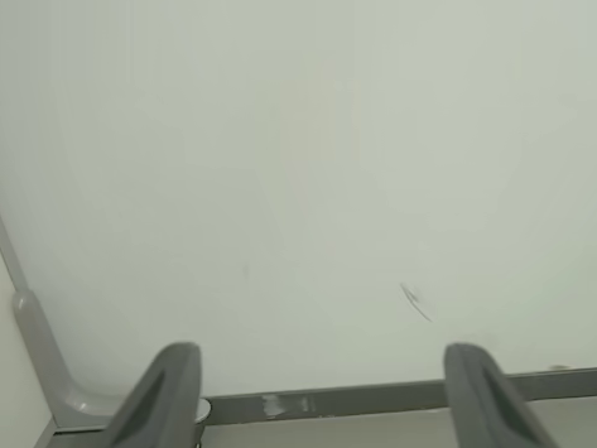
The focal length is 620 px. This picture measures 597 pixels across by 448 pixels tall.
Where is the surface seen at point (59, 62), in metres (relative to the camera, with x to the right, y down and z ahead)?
(-0.249, -0.168, 0.675)

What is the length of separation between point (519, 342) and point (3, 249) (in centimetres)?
64.7

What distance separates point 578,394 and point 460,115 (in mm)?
429

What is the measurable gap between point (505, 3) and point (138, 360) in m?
0.612

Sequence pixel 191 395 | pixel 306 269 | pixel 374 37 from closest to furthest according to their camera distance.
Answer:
pixel 191 395
pixel 374 37
pixel 306 269

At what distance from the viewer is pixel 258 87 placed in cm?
67.4

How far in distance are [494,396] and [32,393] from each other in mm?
780

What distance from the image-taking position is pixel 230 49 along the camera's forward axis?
0.660 meters

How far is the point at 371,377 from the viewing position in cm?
82.0

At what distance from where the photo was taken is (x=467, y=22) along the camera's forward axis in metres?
0.635

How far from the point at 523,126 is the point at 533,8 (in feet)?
0.398

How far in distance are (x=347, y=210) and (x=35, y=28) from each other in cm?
38.0

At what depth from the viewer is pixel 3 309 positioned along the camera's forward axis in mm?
726

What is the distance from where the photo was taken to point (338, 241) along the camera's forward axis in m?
0.741

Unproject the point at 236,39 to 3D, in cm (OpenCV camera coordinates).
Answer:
(-6.3, -18.8, 65.7)

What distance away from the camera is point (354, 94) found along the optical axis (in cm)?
67.2

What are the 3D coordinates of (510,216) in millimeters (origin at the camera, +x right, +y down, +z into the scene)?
(249, -8, 715)

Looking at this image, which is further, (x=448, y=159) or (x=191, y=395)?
(x=448, y=159)

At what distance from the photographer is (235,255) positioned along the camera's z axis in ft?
2.474

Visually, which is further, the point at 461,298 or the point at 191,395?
the point at 461,298

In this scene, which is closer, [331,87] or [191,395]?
[191,395]

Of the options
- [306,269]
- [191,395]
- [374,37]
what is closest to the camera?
[191,395]

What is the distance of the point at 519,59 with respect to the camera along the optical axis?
2.118 ft
